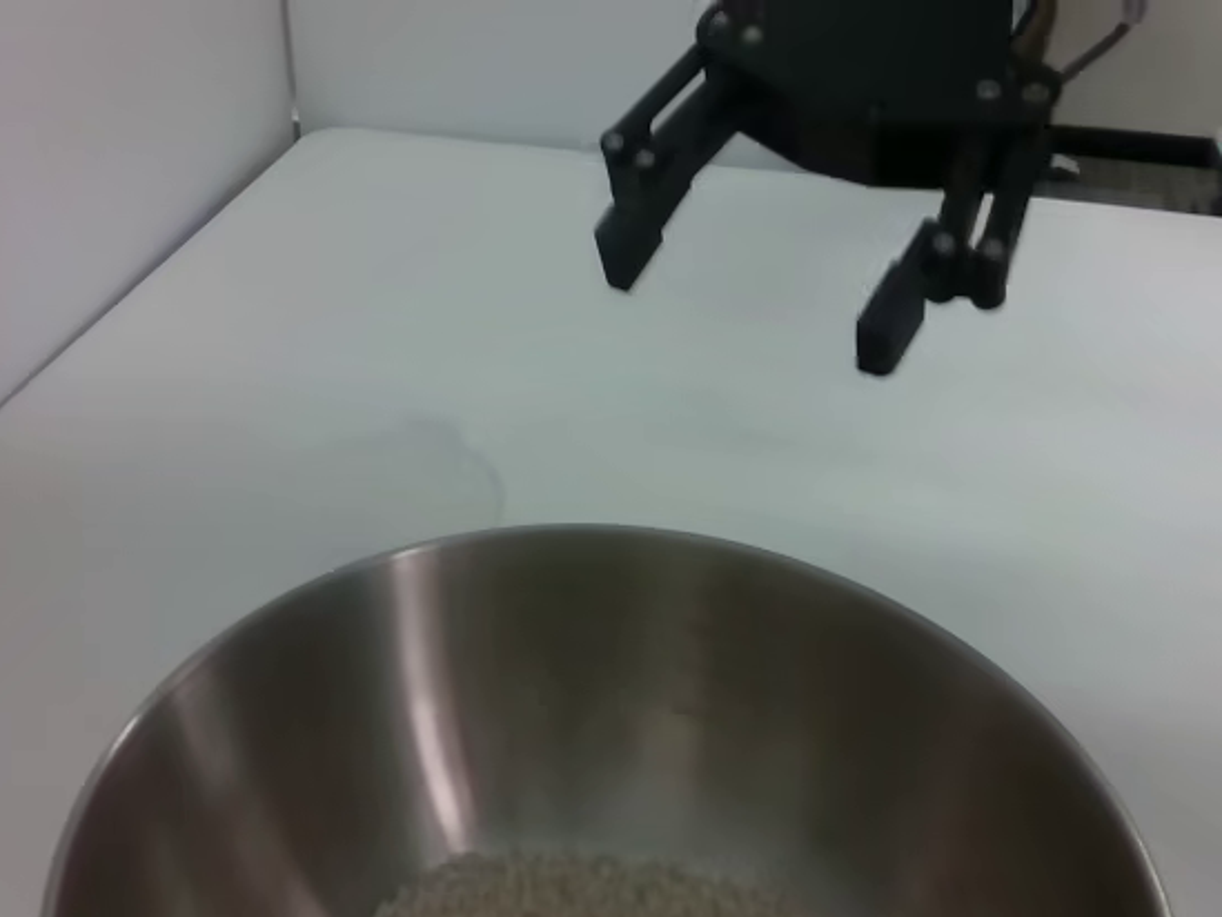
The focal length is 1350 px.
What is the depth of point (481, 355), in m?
0.609
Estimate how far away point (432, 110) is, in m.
0.805
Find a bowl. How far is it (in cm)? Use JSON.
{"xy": [680, 699], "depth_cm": 37.0}
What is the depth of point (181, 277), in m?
0.672
